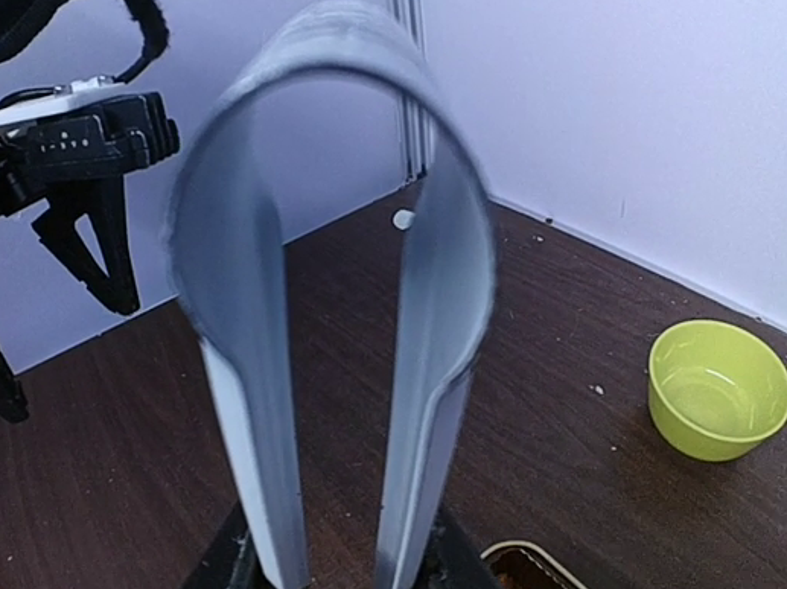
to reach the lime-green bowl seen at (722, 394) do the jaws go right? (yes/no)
yes
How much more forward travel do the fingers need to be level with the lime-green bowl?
16.4 centimeters
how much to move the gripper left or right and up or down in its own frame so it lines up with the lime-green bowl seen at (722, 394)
right by 28.9 centimeters, down by 13.9 centimeters
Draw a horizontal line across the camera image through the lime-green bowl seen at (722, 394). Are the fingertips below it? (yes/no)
yes
